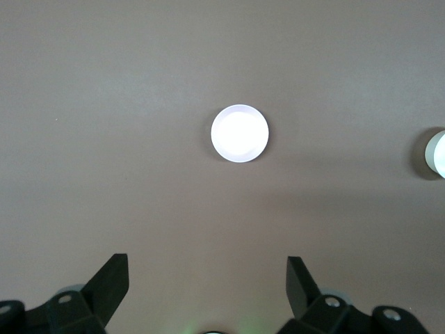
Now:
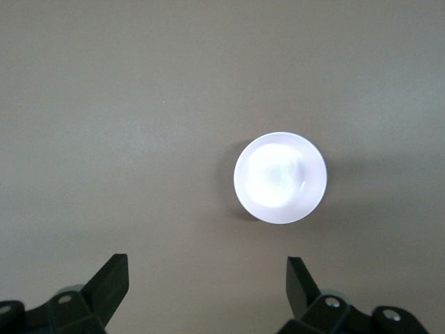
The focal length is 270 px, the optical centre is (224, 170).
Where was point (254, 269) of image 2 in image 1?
[220, 192]
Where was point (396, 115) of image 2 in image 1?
[322, 102]
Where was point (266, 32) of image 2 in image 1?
[244, 36]
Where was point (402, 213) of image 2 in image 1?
[318, 166]
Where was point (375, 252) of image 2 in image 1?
[297, 190]
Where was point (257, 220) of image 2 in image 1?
[225, 161]
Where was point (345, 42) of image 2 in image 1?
[295, 49]
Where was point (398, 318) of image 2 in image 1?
on the gripper
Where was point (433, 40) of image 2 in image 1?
[351, 55]
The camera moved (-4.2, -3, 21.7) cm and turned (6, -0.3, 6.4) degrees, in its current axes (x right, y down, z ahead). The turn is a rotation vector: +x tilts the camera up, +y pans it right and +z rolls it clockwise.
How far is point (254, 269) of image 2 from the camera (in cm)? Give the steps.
In image 1: (220, 192)
Lens distortion: small
With the camera's turn undone = (220, 192) rotated by (-6, 0.3, -6.4) degrees = (225, 221)
Disparity in y = 221 - 269 = -48 px
Pixels from centre = 221 - 170 = 51 px
Depth = (focal length × move down - pixels from centre × move ahead) / disparity = (270 × (-3) - 51 × 21.7) / (-48) = (-810 - 1106.7) / (-48) = -1916.7 / (-48) = 39.9 cm
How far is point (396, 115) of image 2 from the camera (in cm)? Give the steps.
In image 1: (322, 102)
Lens distortion: small
With the camera's turn undone = (322, 102) rotated by (-6, 0.3, -6.4) degrees = (315, 121)
Disparity in x = 315 - 396 = -81 px
Pixels from centre = 315 - 224 = 91 px
Depth = (focal length × move right - pixels from centre × move ahead) / disparity = (270 × (-4.2) - 91 × 21.7) / (-81) = (-1134 - 1974.7) / (-81) = -3108.7 / (-81) = 38.4 cm
